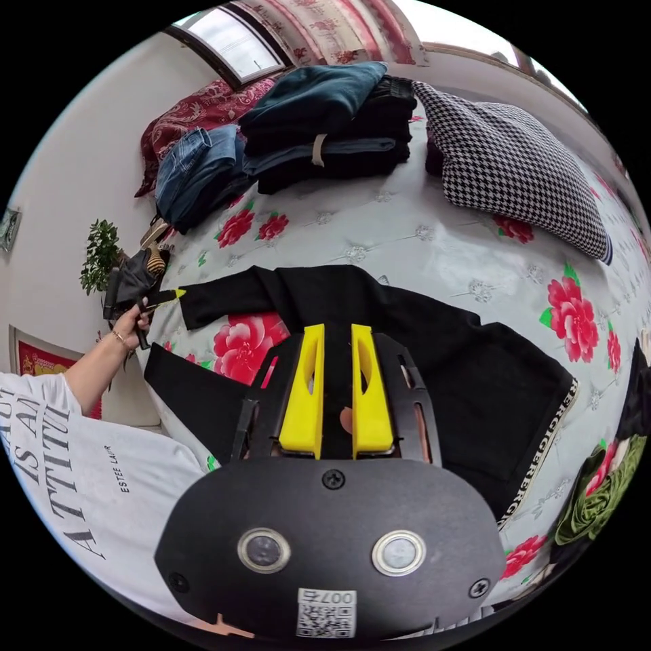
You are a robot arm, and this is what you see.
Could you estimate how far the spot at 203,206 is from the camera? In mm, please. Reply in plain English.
Around 517 millimetres.
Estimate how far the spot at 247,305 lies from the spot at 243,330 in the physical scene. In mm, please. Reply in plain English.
I'd say 46 millimetres.
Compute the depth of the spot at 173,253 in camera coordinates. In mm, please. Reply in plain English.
Looks like 632 millimetres.
